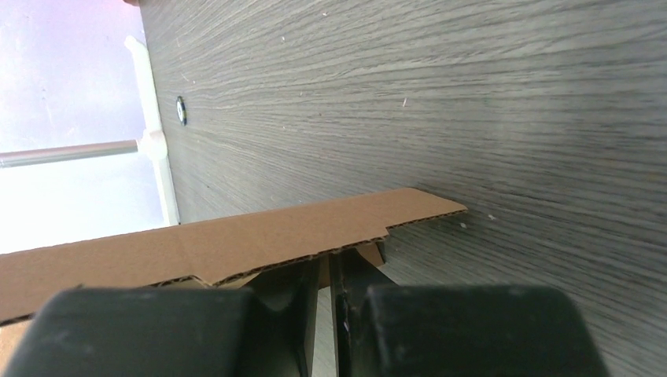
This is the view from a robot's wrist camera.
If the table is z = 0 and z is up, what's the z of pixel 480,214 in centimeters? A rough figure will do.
0
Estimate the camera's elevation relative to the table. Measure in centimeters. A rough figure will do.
10
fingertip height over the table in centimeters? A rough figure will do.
3
